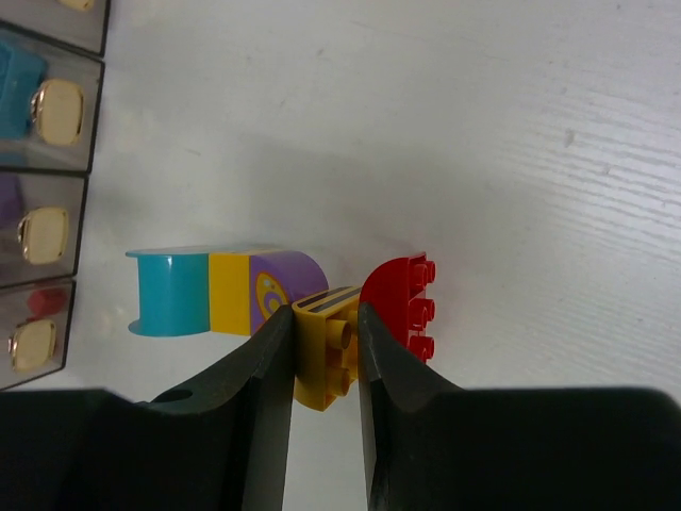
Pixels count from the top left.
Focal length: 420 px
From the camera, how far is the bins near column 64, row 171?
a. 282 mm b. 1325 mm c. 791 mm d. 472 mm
a. 282 mm

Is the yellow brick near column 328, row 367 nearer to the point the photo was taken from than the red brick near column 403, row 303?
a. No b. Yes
b. Yes

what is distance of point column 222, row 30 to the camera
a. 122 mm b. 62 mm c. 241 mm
c. 241 mm

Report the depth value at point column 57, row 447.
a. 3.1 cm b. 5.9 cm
a. 3.1 cm

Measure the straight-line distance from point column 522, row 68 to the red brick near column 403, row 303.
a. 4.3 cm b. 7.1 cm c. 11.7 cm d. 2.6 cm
c. 11.7 cm

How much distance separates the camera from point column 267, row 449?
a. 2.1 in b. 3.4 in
b. 3.4 in

